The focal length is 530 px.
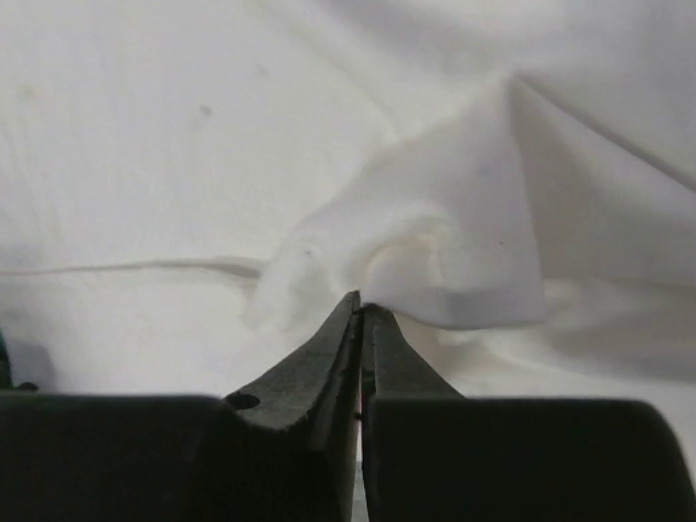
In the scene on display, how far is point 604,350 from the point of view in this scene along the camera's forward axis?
0.505 ft

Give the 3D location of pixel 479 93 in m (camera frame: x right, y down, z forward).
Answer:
(0.038, -0.049, 0.148)

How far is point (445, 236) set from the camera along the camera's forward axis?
0.556ft

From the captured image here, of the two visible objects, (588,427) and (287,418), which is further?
(287,418)

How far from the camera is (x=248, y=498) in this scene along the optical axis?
46 mm

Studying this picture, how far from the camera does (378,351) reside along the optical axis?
3.95 inches

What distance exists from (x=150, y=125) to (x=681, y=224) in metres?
0.23

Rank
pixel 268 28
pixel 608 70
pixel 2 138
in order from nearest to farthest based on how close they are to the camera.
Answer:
1. pixel 608 70
2. pixel 268 28
3. pixel 2 138

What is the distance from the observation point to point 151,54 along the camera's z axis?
0.23 metres

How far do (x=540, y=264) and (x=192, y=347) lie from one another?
219mm

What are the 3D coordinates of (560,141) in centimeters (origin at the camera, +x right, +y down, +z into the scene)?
(5.8, -3.2, 13.8)

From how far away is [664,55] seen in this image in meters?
0.12

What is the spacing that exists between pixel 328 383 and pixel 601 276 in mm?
98

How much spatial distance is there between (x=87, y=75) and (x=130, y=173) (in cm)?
5.3

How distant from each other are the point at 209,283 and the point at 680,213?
0.705 ft

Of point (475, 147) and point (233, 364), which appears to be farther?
point (233, 364)

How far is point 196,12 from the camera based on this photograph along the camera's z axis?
0.682 feet

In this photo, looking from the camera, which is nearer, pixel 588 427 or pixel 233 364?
pixel 588 427

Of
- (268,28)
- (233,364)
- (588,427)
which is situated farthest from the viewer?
(233,364)

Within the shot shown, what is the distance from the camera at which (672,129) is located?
0.12 metres

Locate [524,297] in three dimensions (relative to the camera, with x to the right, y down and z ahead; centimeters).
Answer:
(5.5, 1.2, 16.3)

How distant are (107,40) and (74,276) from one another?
0.19 metres

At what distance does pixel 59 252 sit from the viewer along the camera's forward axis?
0.38m
